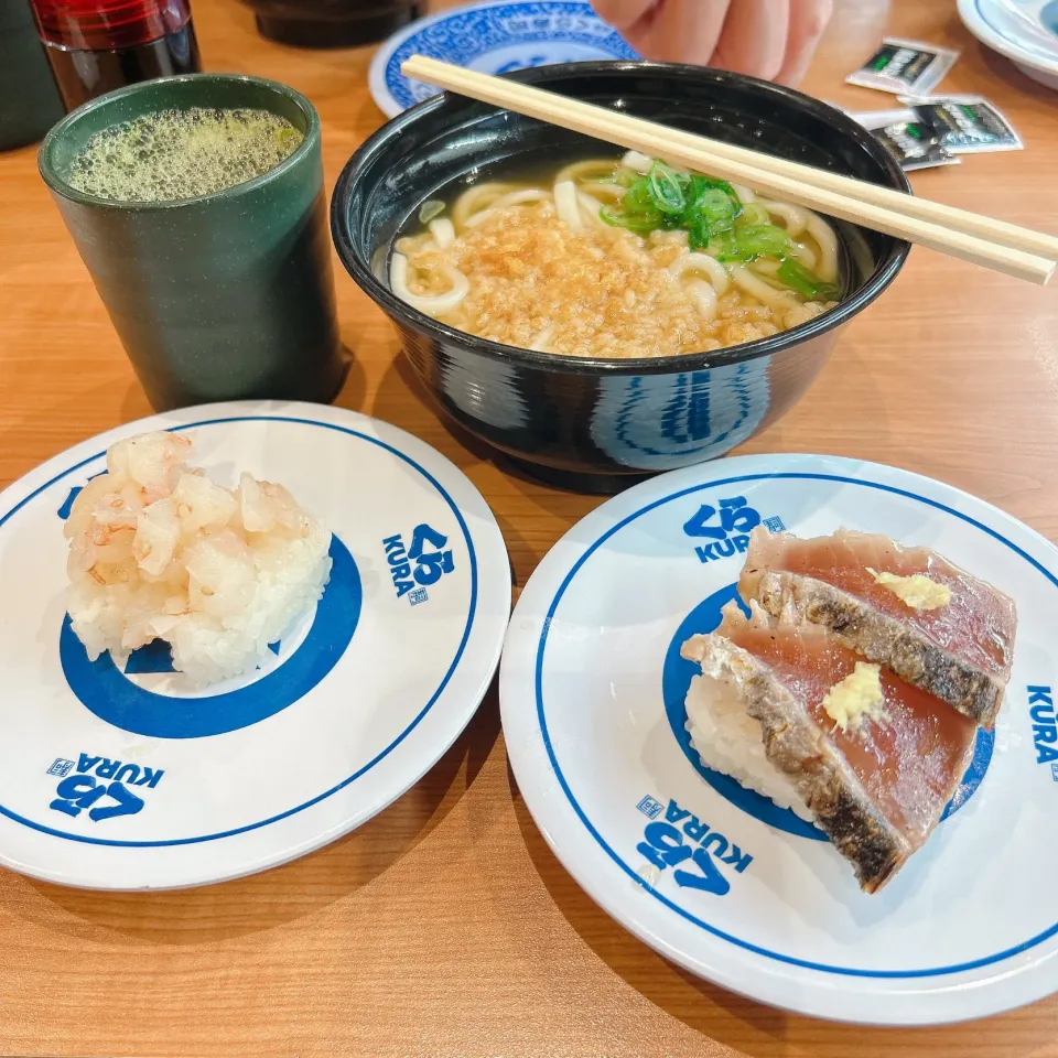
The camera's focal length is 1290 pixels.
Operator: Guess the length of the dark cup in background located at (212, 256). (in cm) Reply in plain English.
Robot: I'd guess 8.6 centimetres.
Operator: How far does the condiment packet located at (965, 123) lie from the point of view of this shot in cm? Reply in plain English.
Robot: Somewhere near 45.2 centimetres.
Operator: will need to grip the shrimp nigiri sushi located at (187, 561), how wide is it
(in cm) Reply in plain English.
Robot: 5.0 centimetres, roughly.
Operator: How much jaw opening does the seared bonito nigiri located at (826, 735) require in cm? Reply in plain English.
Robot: Close to 3.3 centimetres.
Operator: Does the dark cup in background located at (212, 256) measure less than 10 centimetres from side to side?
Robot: yes
